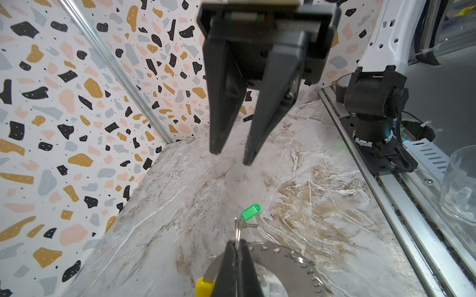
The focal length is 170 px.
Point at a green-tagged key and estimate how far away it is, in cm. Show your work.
Position in the image: (252, 210)
Edge pixels: (241, 218), (259, 206)
Apparent span = sqrt((259 - 241)^2 + (218 - 206)^2) = 22 px
Physical span: about 4.8 cm
Distance from the camera = focal length * physical span / apparent span = 170 * 4.8 / 22 = 37.1 cm
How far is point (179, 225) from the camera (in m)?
0.428
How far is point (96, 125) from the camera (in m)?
0.590
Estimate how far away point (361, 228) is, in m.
0.273
